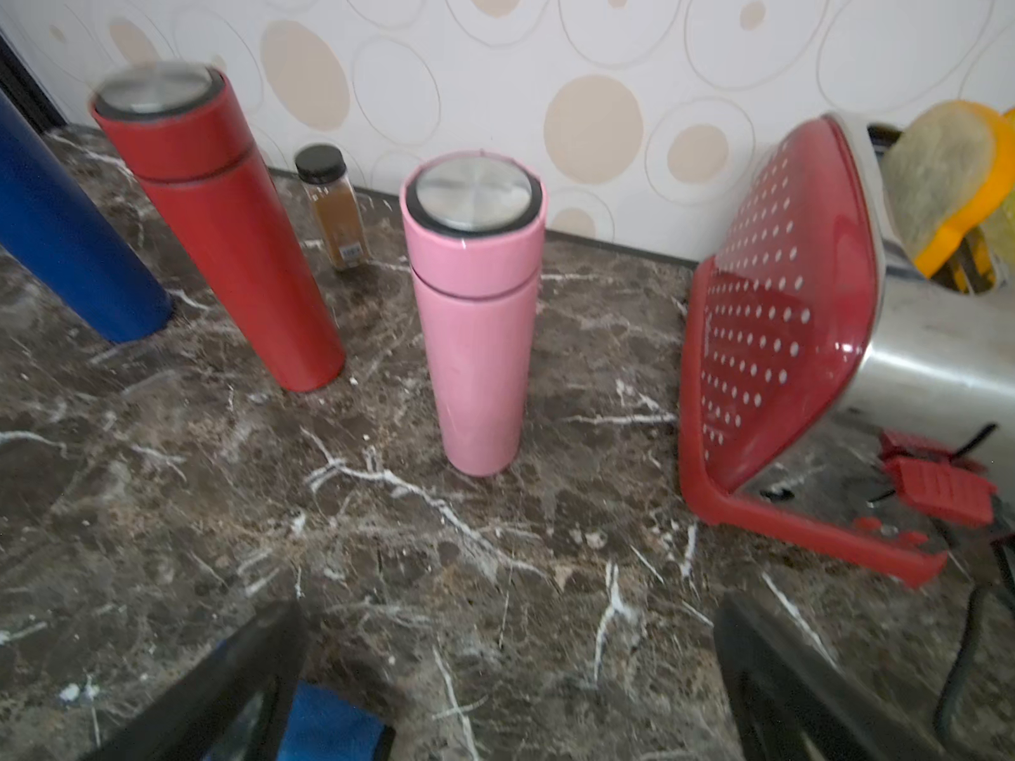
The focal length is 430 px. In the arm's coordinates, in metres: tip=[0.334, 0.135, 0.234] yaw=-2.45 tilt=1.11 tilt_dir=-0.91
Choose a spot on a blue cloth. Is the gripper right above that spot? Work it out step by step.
Blue cloth: pixel (335, 730)
Going straight down, the gripper lands at: (491, 684)
Offset right in the picture ≈ -0.083 m
Offset up in the picture ≈ -0.022 m
Picture right, in the arm's axes = (cos(yaw), sin(yaw)) = (cos(-2.45), sin(-2.45)) = (-0.770, -0.638)
Picture up, in the arm's axes = (-sin(yaw), cos(yaw)) = (0.638, -0.770)
Move = offset right × picture right + offset up × picture up = -0.083 × (-0.770, -0.638) + (-0.022) × (0.638, -0.770) = (0.050, 0.070) m
Goal = tip + move = (0.334, 0.135) + (0.050, 0.070) = (0.384, 0.205) m
Length of the move = √(0.050² + 0.070²) = 0.086 m
Lined up (within 0.02 m)? 0.086 ≥ 0.02, so no
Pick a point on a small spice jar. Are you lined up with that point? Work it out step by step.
Small spice jar: pixel (318, 162)
Going straight down, the gripper lands at: (491, 684)
Offset right in the picture ≈ -0.169 m
Offset up in the picture ≈ 0.357 m
Picture right, in the arm's axes = (cos(yaw), sin(yaw)) = (cos(-2.45), sin(-2.45)) = (-0.770, -0.638)
Picture up, in the arm's axes = (-sin(yaw), cos(yaw)) = (0.638, -0.770)
Move = offset right × picture right + offset up × picture up = -0.169 × (-0.770, -0.638) + 0.357 × (0.638, -0.770) = (0.358, -0.167) m
Goal = tip + move = (0.334, 0.135) + (0.358, -0.167) = (0.692, -0.032) m
Length of the move = √(0.358² + (-0.167)²) = 0.395 m
Lined up (within 0.02 m)? 0.395 ≥ 0.02, so no
